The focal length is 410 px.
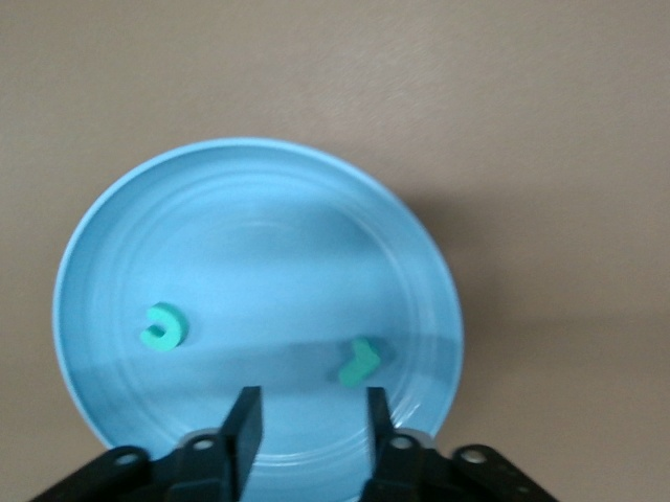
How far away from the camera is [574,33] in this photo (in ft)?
0.587

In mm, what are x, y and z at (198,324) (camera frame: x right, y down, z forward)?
(-73, 36, 213)

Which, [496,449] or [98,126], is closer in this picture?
[98,126]

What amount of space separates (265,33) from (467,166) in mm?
113

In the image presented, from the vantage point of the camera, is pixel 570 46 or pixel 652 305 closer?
pixel 570 46

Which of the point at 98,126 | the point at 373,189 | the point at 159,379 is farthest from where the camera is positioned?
the point at 159,379

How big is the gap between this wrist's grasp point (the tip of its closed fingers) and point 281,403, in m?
0.063

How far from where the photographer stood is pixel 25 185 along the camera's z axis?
20.5 cm

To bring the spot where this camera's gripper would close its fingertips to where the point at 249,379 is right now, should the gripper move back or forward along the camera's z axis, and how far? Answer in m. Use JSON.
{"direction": "forward", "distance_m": 0.054}

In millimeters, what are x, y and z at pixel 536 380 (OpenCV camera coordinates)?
(108, 68, 219)

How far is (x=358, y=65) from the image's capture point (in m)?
0.186

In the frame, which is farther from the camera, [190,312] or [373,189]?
[190,312]

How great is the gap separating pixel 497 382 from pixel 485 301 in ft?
0.156

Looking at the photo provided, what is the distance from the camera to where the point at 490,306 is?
0.691 ft

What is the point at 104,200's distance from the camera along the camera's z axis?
0.591 feet

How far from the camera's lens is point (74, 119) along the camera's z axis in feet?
0.646

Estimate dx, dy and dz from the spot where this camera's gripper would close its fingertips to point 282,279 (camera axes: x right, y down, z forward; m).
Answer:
(-0.018, -0.050, 0.042)

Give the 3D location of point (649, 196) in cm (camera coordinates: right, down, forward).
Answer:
(15.0, -2.9, 19.4)

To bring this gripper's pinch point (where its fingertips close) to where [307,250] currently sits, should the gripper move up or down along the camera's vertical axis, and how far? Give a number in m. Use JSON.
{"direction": "up", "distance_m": 0.065}

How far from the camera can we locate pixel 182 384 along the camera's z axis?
0.219 m

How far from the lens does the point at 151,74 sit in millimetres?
191

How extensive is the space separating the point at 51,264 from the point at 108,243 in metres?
0.048

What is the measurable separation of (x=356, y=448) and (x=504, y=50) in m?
0.212

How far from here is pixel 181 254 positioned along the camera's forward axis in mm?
204

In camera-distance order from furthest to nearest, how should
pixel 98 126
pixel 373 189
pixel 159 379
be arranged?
1. pixel 159 379
2. pixel 98 126
3. pixel 373 189

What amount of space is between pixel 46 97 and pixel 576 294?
281 millimetres

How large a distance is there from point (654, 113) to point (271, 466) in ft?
0.859
